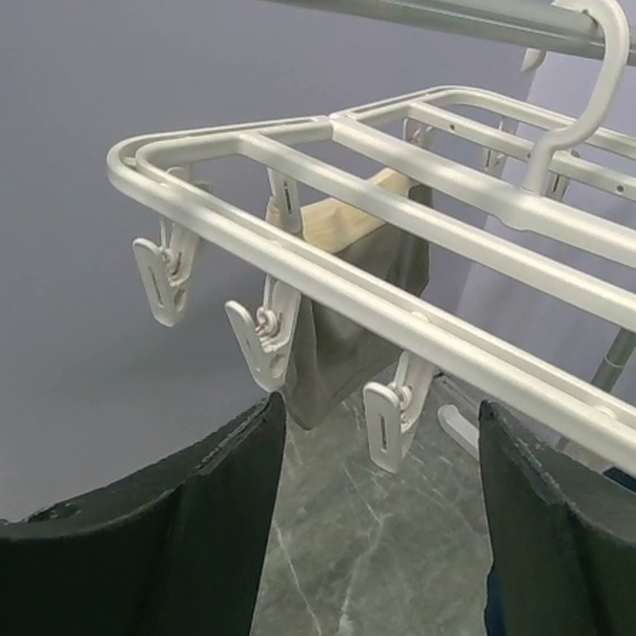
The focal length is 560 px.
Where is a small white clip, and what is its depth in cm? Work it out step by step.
Position in the image: (166, 263)
Endpoints: (139, 265), (190, 277)
Apparent size = √((190 - 139)² + (277 - 265)²) = 52 px
Real size ≈ 2.4 cm
Depth = focal length × real size / apparent size = 560 × 2.4 / 52 = 25.8 cm
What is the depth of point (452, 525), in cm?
69.9
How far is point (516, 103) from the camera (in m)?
0.49
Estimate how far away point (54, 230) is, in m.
0.44
